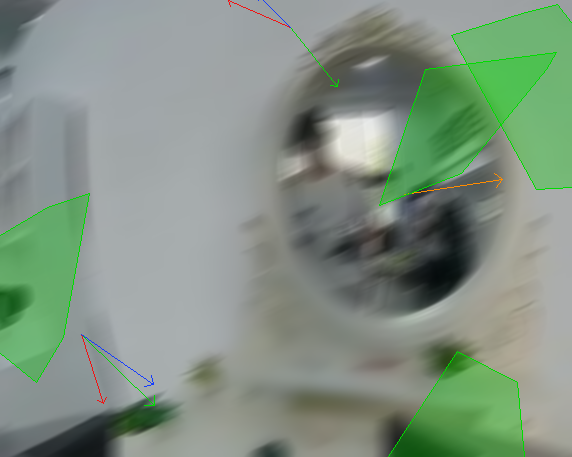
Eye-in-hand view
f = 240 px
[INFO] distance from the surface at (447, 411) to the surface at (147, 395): 117.6 cm
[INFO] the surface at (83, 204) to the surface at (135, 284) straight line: 52.7 cm
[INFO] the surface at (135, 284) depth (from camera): 81.6 cm
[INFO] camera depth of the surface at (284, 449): 31.3 cm
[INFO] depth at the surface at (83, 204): 93.6 cm
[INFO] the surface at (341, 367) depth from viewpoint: 45.7 cm
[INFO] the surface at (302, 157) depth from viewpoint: 55.6 cm
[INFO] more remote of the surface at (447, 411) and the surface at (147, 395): the surface at (147, 395)
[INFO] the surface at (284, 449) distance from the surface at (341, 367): 20.5 cm
